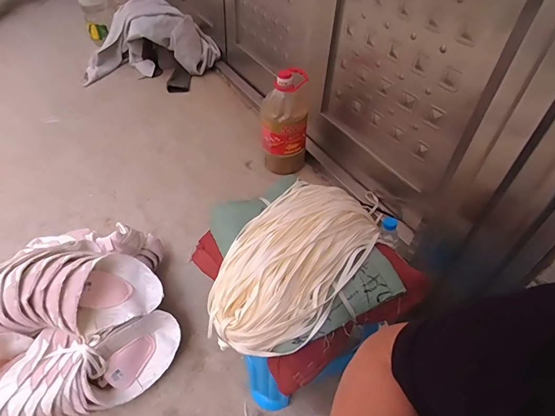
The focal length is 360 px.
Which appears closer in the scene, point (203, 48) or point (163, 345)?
point (163, 345)

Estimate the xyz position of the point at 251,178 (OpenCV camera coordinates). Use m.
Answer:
(-0.098, -0.109, 1.343)

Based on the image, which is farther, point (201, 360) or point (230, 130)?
point (230, 130)

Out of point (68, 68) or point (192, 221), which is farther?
point (68, 68)

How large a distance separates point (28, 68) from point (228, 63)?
3.767 ft

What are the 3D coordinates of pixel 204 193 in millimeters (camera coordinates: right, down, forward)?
(-261, -50, 1279)

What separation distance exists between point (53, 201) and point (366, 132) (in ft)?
3.579

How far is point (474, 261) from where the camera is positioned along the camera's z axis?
0.831 metres

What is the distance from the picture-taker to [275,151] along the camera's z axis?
1283mm

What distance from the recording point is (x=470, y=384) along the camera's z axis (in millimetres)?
233

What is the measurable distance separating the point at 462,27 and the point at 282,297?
70.9cm

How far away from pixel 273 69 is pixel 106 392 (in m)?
1.341

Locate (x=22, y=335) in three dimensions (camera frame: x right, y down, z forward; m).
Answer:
(-0.527, 0.263, 0.714)

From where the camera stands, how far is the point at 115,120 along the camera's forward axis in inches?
63.29

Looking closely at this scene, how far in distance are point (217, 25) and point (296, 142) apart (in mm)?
1061

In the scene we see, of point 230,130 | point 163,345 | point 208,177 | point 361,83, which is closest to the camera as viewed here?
point 163,345

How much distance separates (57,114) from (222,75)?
80.9 centimetres

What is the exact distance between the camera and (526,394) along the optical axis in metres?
0.204

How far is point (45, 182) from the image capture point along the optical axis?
1292 mm

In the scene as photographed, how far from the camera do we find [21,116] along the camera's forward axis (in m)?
1.561

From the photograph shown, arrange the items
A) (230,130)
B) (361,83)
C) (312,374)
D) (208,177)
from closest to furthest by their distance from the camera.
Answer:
(312,374)
(361,83)
(208,177)
(230,130)

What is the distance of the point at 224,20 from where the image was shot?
1.832m

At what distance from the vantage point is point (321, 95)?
1.326 metres
